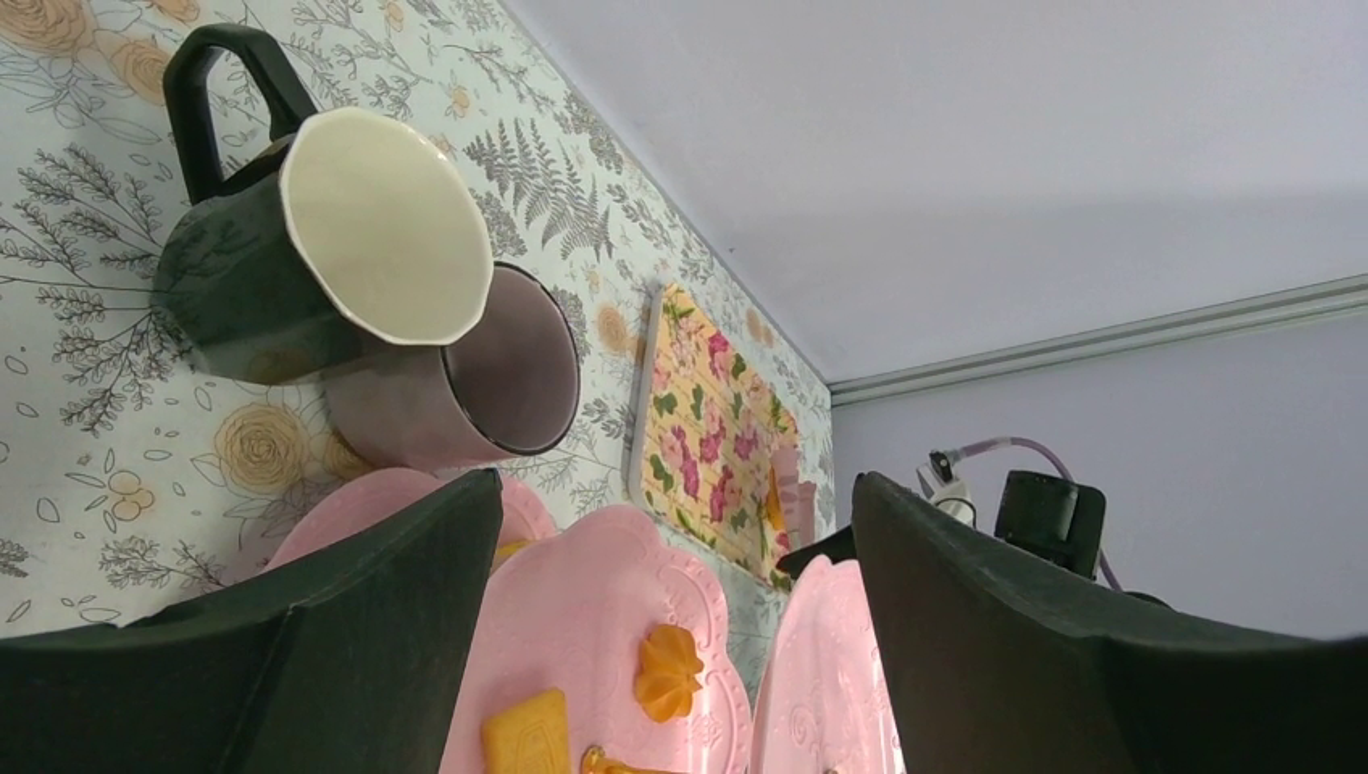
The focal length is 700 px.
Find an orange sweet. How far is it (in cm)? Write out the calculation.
Location: (671, 665)
Endpoints: (662, 723), (676, 625)
Apparent size = √((676 - 662)² + (723 - 625)²) = 99 px
True size ≈ 4.3 cm
Depth = focal length × true size / apparent size = 700 × 4.3 / 99 = 30.4 cm
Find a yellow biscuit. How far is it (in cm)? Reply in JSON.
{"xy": [525, 734], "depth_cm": 23.9}
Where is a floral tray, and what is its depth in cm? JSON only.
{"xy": [715, 426], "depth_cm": 65.3}
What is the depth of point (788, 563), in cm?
58.6
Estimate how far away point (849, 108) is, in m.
0.595
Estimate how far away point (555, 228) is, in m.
0.502
